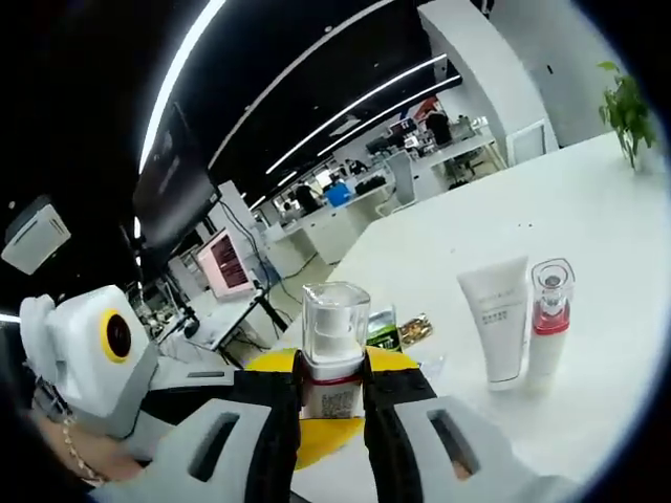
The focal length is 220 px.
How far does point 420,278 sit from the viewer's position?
51.2 cm

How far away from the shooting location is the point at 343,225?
9.281 ft

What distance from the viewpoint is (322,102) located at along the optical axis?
3532 millimetres

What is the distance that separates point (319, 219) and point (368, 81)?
9.972ft

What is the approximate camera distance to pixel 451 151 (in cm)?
225.8

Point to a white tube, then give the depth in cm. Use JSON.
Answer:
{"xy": [497, 320], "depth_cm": 14.2}

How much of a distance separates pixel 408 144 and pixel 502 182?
4.496m

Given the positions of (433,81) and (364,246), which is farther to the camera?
(433,81)

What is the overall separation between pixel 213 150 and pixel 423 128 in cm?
433.4

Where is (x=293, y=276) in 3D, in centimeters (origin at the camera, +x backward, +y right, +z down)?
(-395.7, -71.2, 43.3)

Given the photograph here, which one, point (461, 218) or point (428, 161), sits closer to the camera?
point (461, 218)

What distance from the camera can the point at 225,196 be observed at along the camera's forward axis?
4229 millimetres

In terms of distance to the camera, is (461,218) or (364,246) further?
(364,246)

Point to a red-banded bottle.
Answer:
(548, 314)

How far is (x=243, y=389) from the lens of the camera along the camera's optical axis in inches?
2.58

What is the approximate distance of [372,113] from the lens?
4694 mm

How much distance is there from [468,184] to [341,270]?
2.407 ft

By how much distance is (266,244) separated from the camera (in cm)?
383.2

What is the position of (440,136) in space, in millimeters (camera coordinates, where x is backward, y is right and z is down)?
(-3459, 2072, -2211)
